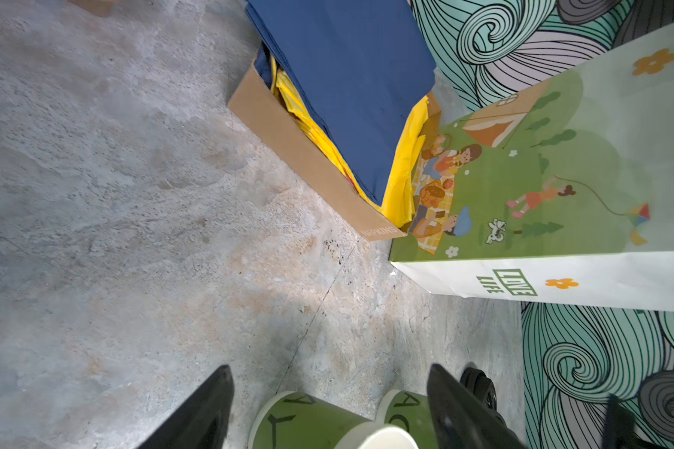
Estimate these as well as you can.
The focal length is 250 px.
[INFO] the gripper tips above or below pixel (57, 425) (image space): above
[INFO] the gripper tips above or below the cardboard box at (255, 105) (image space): below
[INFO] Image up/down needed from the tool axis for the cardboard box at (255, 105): up
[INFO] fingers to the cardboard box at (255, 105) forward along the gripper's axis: 6 inches
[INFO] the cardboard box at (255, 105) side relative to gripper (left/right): left
